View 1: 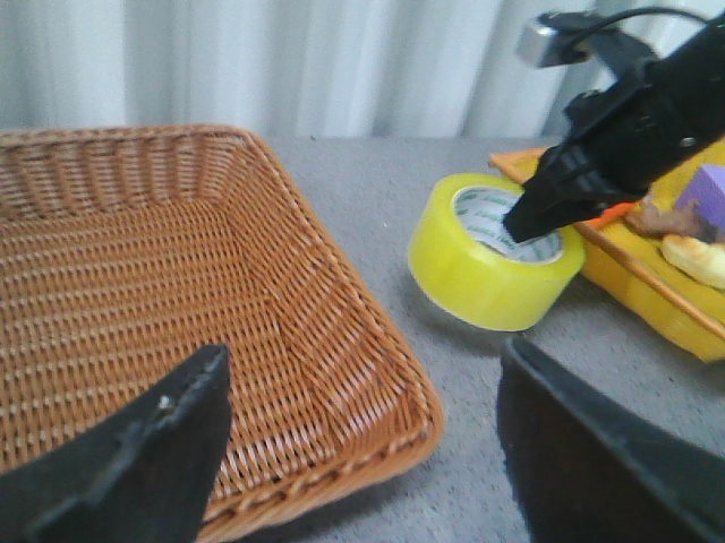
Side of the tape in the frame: right.
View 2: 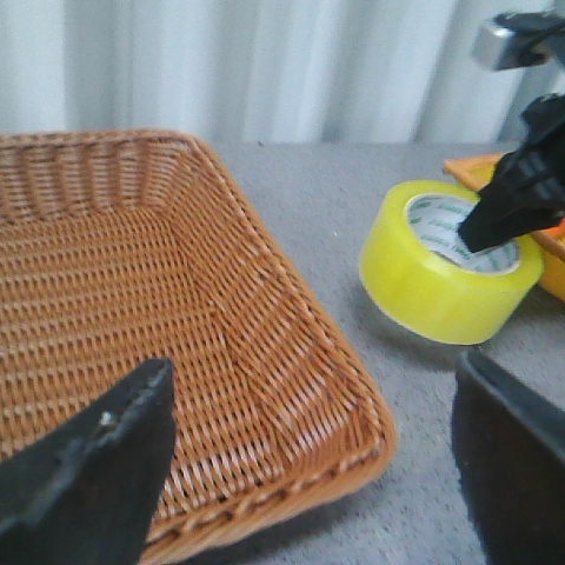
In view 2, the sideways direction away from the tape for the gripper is left.
